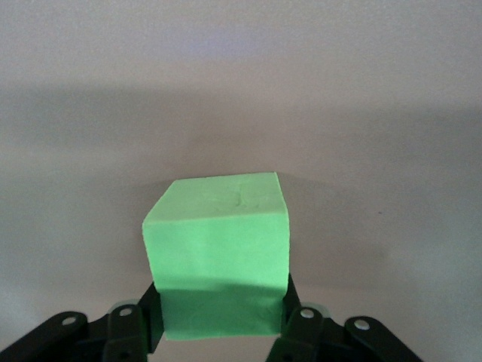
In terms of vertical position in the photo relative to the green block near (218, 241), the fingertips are further down.
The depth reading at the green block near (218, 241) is 11.4 cm.
